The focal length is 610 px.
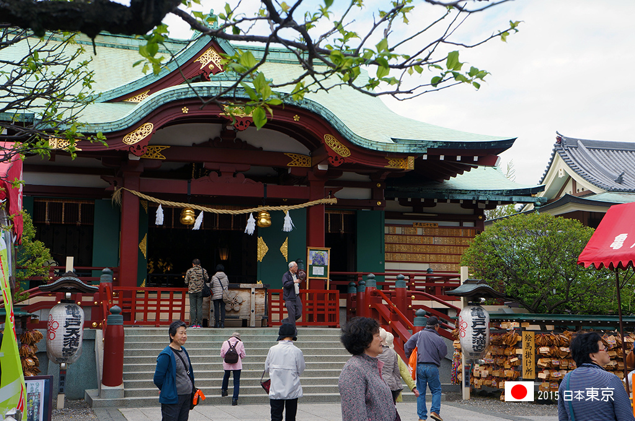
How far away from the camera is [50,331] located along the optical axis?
9.66 m

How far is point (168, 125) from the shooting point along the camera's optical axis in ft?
45.4

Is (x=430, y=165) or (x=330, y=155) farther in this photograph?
(x=430, y=165)

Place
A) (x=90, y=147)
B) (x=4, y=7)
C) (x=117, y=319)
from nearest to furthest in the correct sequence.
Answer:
(x=4, y=7) < (x=117, y=319) < (x=90, y=147)

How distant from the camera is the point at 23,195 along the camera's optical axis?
46.9ft

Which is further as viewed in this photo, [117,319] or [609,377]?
[117,319]

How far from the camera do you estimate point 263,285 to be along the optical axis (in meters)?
14.4

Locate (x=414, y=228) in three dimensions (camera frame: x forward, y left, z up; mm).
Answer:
(17234, -2745, -517)

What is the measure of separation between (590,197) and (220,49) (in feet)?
48.2

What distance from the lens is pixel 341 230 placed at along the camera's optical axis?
16.5 metres

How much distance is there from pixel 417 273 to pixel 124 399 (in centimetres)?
808

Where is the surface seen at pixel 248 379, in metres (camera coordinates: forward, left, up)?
(11.05, 1.24, -3.06)

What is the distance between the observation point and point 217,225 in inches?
626

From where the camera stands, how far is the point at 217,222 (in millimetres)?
15914

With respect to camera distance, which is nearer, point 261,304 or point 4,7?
point 4,7

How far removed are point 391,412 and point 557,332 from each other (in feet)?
29.0

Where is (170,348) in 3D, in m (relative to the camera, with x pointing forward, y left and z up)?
(5.92, 1.43, -1.34)

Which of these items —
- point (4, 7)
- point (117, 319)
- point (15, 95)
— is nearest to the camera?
point (4, 7)

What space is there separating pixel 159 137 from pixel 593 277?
9.95m

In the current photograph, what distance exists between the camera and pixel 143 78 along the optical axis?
15406 millimetres

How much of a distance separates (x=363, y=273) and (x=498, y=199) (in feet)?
15.9

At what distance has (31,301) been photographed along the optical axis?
1352cm

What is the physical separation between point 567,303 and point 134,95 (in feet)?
37.7
